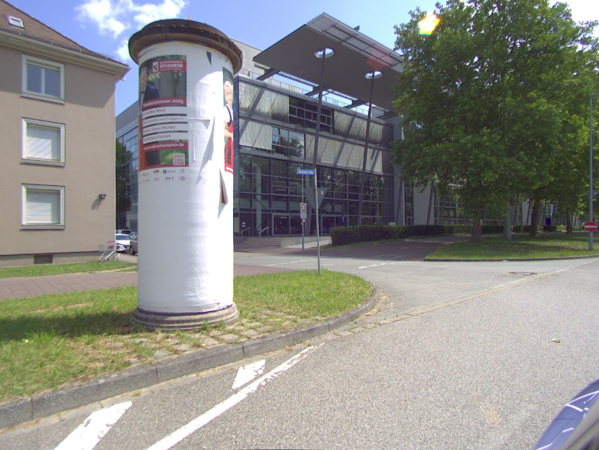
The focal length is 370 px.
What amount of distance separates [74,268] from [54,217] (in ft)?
18.5

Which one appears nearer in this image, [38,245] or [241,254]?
[38,245]

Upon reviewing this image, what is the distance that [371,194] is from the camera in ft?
174

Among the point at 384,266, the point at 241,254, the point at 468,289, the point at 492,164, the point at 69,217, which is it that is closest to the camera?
the point at 468,289

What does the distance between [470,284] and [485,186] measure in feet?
50.9

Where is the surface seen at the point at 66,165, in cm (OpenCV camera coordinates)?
(-1161, -283, 1789)

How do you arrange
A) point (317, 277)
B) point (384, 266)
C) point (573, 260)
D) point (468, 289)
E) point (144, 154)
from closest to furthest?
point (144, 154), point (468, 289), point (317, 277), point (384, 266), point (573, 260)

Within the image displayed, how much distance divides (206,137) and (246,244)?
3197 centimetres

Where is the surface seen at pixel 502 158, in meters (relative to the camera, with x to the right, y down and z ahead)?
(11.73, -3.68, 22.12)

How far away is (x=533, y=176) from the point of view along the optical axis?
22733mm

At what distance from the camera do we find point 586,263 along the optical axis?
15.2m

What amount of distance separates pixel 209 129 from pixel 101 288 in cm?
565

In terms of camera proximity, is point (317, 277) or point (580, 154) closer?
point (317, 277)

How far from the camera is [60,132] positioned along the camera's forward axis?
17.8 meters

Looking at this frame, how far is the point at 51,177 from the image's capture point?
57.2 feet

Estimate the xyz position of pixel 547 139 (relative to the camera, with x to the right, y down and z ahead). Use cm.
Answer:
(1508, -501, 2343)

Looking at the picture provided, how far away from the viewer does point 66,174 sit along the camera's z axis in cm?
1788

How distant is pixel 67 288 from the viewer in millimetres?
9213

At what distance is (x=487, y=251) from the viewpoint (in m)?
21.0

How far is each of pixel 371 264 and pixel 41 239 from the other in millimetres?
15455

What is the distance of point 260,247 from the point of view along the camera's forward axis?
1289 inches

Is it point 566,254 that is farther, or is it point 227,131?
point 566,254

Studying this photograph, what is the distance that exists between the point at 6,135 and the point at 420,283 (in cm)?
1851
